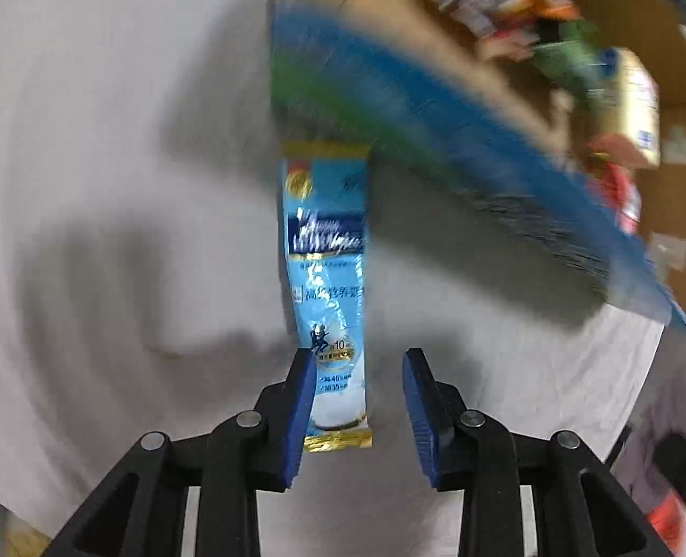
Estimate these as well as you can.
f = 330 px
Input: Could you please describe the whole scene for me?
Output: A narrow blue and white packet with gold ends lies on a pale, cloth-like surface. The two dark fingers of a gripper with blue inner pads reach in from the bottom of the view. At the upper right is an open cardboard box with a blue and green outside, holding assorted colourful packaged items.
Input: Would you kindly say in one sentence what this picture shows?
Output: A robot gripper is held open above a slim blue packet lying on a pale surface, beside an open box of colourful items.
Input: Along the viewing direction, how far away is pixel 262,201, in millimetres?
Output: 150
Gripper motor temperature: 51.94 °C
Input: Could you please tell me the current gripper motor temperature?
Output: 51.94 °C
Input: Along the viewing direction, how far away is the blue stick sachet seen at 327,283, in millimetres?
Output: 151
Input: How much distance separates the camera from pixel 537,86, in millimetres?
Output: 169
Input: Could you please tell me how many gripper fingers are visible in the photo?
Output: Two gripper fingers.
Input: More than 230 mm between the camera and pixel 214,27? True or false?
Output: false
